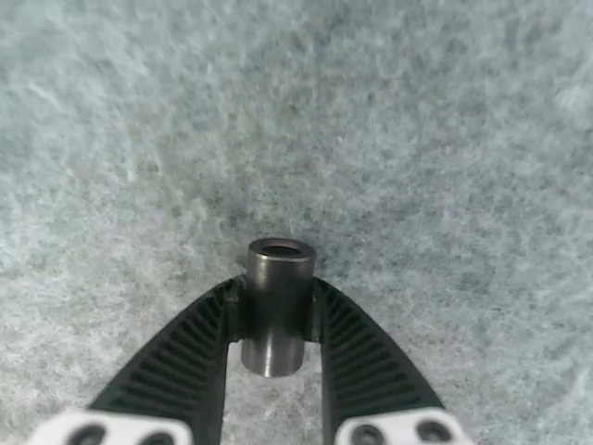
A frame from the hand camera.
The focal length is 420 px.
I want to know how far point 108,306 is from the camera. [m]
0.135 meters
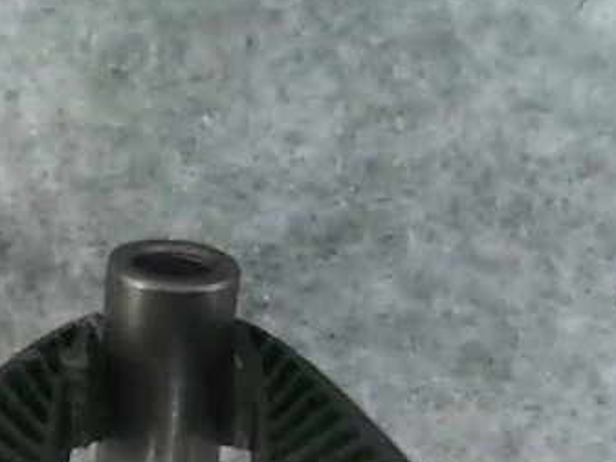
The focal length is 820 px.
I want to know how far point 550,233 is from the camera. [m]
0.135 meters
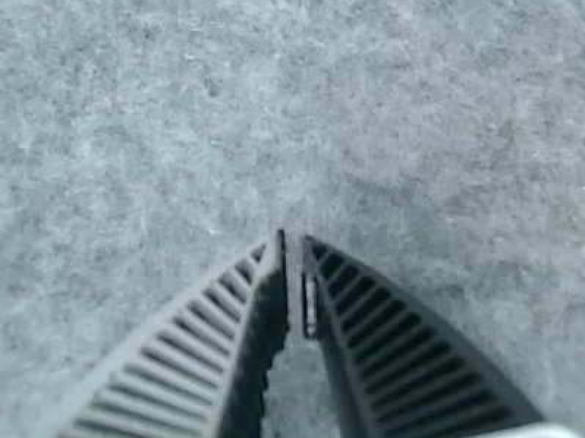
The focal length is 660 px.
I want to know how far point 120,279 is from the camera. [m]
0.167 meters
